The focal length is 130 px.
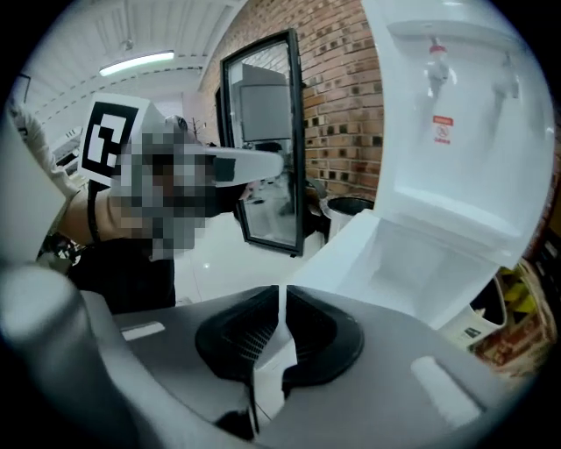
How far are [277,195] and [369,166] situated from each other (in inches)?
17.78

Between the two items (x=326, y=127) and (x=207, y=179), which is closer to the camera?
(x=207, y=179)

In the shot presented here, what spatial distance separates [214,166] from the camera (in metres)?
0.095

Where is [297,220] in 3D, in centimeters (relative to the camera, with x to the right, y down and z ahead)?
(7.0, -0.4, 58.8)

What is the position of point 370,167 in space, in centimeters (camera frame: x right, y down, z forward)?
(40.3, -24.8, 51.5)

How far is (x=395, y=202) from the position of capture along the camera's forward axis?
178 millimetres

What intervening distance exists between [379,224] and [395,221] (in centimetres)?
3.0

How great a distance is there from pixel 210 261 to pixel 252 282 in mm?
323

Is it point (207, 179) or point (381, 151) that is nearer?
point (207, 179)

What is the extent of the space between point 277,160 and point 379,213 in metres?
0.202

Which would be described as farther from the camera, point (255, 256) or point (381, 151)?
point (255, 256)

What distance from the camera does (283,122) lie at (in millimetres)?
441

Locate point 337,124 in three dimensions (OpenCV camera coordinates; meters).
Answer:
(0.274, -0.485, 0.545)

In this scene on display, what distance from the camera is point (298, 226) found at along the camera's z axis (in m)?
0.599

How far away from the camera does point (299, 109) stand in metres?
0.372

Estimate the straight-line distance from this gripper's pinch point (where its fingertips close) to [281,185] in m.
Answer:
0.507

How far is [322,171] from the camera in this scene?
731mm

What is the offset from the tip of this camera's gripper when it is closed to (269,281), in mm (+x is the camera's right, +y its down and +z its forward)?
(-51, 228, 474)

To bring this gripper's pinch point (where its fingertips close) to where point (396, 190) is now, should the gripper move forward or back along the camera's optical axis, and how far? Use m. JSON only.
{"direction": "forward", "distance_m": 0.065}

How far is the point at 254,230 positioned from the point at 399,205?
69.3 centimetres

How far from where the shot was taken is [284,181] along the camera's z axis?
0.550m

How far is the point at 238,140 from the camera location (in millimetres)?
548

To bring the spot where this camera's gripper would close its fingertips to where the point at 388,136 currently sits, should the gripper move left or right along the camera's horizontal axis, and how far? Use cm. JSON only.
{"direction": "right", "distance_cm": 17.2}

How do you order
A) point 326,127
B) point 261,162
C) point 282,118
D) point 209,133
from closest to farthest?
point 261,162, point 282,118, point 326,127, point 209,133

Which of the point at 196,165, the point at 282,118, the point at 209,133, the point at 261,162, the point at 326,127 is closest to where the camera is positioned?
the point at 196,165

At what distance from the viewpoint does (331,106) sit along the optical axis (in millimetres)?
519

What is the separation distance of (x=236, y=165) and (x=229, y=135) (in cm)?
59.7
